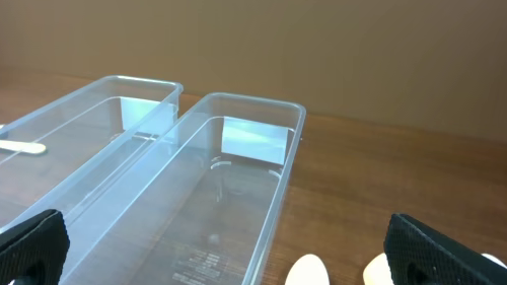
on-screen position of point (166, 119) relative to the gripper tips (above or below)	above
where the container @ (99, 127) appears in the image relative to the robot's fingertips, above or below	above
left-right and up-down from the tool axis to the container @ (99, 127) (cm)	19.3 to the left and 16.2 down
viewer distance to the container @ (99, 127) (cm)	49.5
